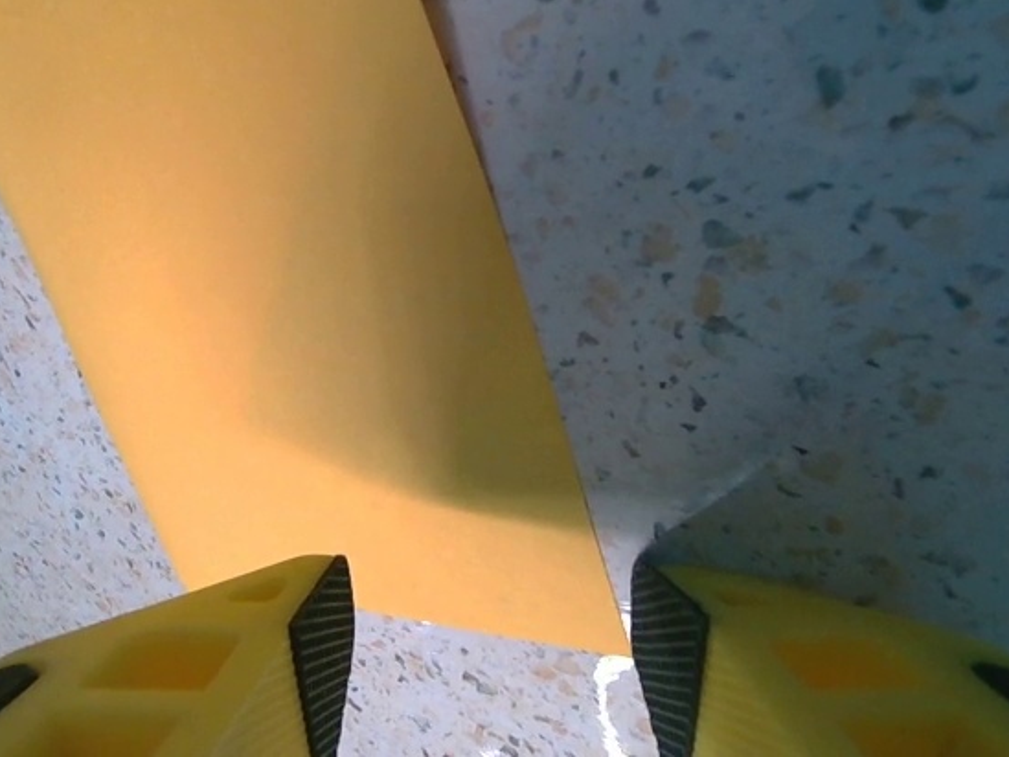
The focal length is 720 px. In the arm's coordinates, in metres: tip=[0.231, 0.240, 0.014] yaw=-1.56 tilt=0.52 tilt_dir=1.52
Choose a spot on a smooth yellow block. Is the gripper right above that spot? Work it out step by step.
Smooth yellow block: at (192, 68)
Where the gripper would land: (524, 553)
Gap right in the image ≈ -0.048 m
Gap up in the image ≈ 0.063 m
Image right, in the arm's axes = (cos(yaw), sin(yaw)) = (cos(-1.56), sin(-1.56)) = (0.011, -1.000)
Image up, in the arm's axes = (-sin(yaw), cos(yaw)) = (1.000, 0.011)
Move = gap right × image right + gap up × image up = -0.048 × (0.011, -1.000) + 0.063 × (1.000, 0.011) = (0.062, 0.049) m
Goal = tip + move = (0.231, 0.240) + (0.062, 0.049) = (0.293, 0.289) m
Length of the move = √(0.062² + 0.049²) = 0.079 m
Lined up (within 0.02 m)? 0.079 ≥ 0.02, so no
